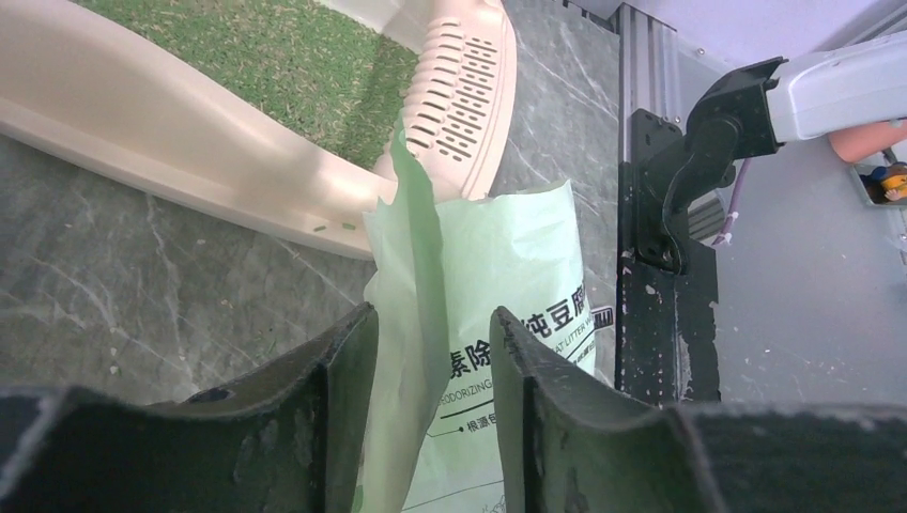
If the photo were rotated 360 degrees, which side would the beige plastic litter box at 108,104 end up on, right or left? left
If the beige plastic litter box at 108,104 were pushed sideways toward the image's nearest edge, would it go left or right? left
